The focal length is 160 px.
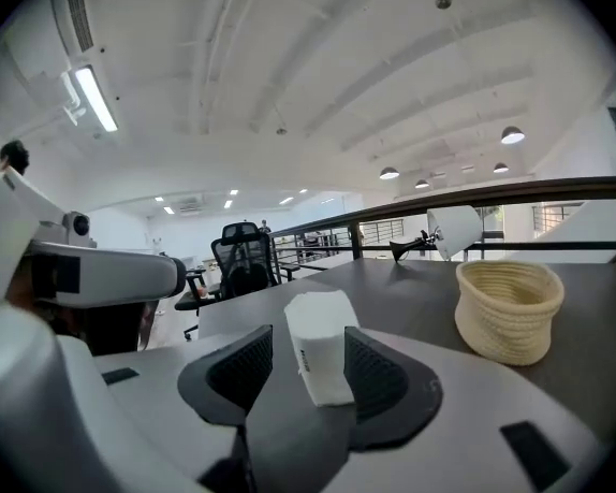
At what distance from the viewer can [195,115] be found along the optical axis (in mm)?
2062

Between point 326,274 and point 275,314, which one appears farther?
point 326,274

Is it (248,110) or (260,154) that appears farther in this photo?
(260,154)

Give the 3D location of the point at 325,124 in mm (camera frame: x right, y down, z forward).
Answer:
(425, -2924, 3365)

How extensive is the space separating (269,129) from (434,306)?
13.542 feet

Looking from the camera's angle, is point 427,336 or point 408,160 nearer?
point 427,336

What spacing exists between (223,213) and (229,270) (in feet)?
13.54

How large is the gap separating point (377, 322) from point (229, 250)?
47.85 inches

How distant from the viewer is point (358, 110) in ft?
9.71

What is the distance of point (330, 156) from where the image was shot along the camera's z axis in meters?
4.28

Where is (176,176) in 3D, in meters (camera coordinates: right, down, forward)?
(-2.502, -1.350, 2.473)

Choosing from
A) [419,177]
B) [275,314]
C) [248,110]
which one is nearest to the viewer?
[275,314]

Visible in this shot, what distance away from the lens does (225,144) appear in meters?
2.87

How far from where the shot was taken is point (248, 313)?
1.233 ft

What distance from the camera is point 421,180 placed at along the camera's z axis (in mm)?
4982

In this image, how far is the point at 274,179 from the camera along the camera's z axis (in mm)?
3654

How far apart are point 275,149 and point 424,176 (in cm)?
511.2

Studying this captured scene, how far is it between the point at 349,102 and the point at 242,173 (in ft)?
8.84

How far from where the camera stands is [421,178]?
499.7cm

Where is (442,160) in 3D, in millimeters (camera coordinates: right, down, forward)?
(4382, -2824, 4071)

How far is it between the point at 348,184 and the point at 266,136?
2715 millimetres

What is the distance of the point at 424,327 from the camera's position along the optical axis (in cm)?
21.8

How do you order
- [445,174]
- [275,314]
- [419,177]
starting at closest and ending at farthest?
[275,314] → [445,174] → [419,177]
